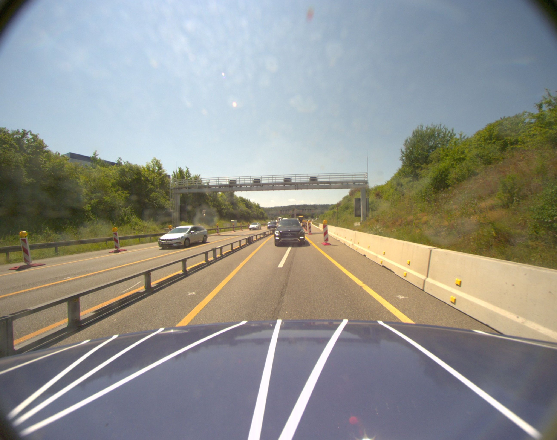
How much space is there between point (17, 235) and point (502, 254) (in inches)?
1006

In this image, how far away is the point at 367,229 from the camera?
58.9 ft

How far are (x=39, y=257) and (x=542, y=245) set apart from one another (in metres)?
22.4

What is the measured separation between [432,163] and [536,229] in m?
22.7

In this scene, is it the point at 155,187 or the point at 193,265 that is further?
the point at 155,187

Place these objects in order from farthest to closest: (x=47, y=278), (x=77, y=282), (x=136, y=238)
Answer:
(x=136, y=238) > (x=47, y=278) > (x=77, y=282)

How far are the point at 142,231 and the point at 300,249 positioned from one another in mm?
20605

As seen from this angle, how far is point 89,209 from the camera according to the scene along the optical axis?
62.8 ft

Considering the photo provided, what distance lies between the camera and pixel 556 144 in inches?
452

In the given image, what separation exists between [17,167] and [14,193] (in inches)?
75.0

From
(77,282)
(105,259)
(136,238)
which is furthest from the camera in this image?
(136,238)

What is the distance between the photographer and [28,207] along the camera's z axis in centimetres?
1521

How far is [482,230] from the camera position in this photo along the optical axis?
8.15m

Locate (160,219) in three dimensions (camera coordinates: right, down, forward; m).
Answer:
(-17.08, -0.36, 28.07)

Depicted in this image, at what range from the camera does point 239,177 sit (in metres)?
26.3

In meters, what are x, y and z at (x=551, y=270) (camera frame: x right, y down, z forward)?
(6.74, 1.20, 4.85)

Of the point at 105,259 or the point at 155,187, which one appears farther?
the point at 155,187

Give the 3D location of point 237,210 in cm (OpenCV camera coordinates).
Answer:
(-1348, -384, 6209)

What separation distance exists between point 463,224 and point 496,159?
35.0 ft

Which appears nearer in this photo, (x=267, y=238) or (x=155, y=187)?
(x=267, y=238)

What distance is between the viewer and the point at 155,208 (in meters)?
29.5

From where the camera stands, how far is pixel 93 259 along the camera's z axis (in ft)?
34.3

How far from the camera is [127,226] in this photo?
72.2 ft
